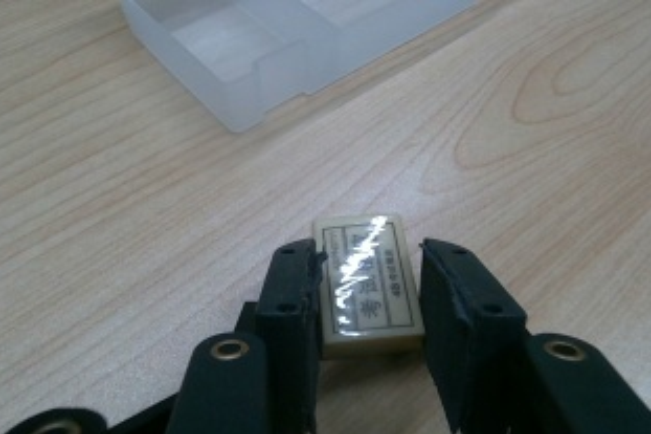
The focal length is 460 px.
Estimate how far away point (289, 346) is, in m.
0.073
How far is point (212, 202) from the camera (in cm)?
13.1
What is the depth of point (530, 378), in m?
0.065
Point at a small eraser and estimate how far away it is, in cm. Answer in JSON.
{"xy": [371, 319], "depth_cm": 8.9}
